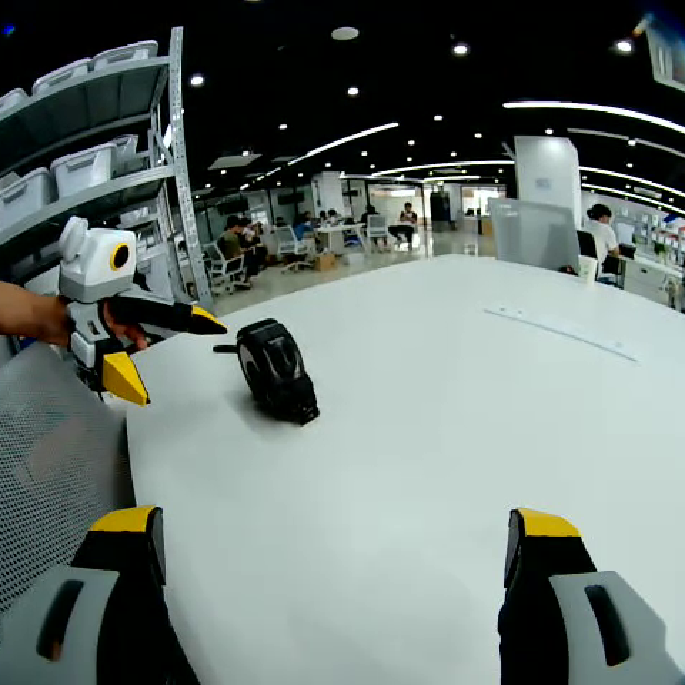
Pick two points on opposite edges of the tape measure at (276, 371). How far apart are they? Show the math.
Physical size ≈ 11.1 cm
Edges: (242, 328), (313, 417)
Size in the image = √((313 − 242)² + (417 − 328)²) = 114 px
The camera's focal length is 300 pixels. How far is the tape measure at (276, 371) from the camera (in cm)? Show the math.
Depth = focal length × physical size ÷ size in the image = 300 × 11.1 ÷ 114 = 29.2 cm
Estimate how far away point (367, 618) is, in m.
0.118
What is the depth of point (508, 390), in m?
0.280
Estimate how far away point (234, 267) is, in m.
4.452
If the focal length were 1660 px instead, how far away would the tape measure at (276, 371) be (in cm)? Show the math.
Depth = focal length × physical size ÷ size in the image = 1660 × 11.1 ÷ 114 = 161.6 cm
